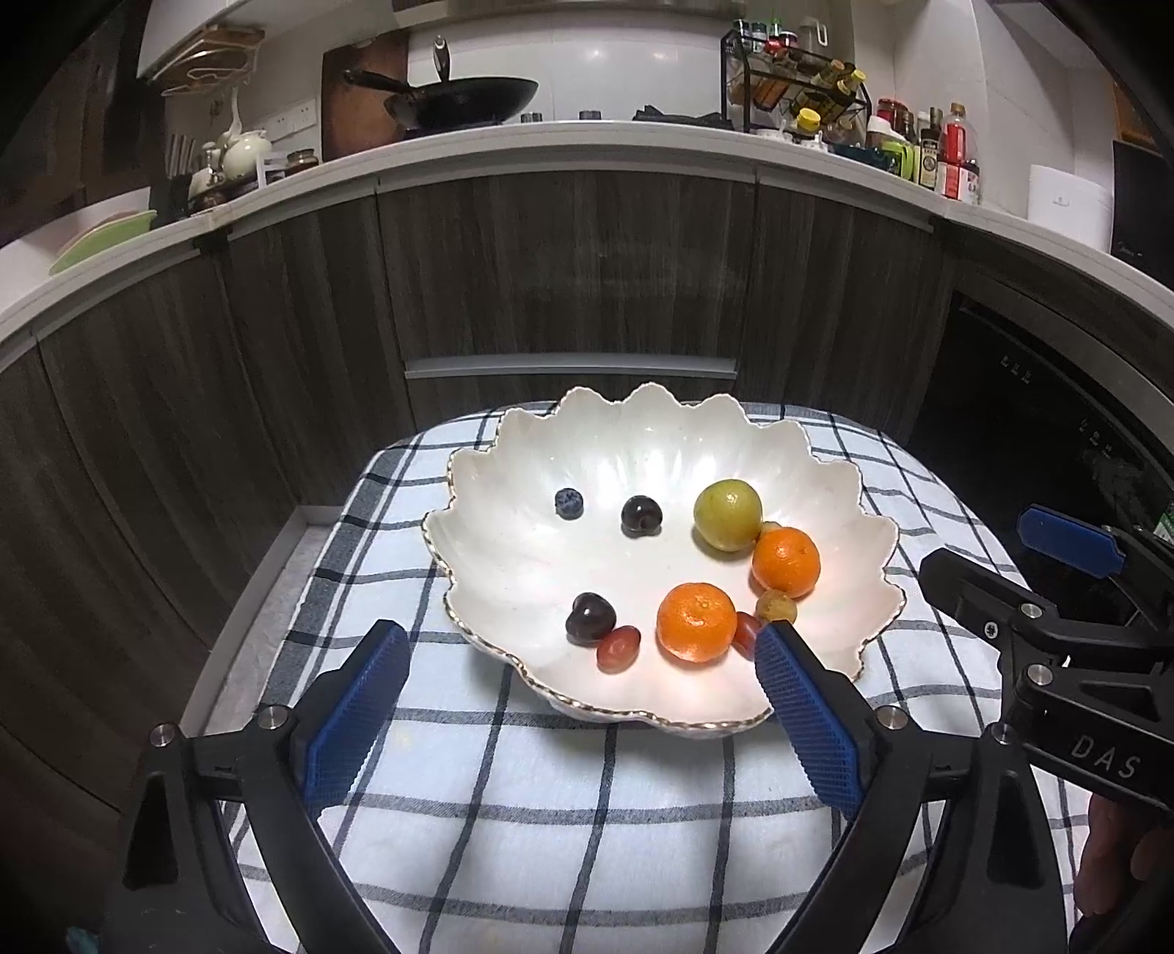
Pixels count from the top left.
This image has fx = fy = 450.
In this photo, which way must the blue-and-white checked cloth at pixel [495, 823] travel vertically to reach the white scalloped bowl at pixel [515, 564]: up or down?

up

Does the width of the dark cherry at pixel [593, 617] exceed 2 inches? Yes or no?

No.

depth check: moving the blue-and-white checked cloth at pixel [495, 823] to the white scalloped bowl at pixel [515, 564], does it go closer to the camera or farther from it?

farther

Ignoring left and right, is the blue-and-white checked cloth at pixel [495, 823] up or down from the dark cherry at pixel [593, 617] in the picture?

down

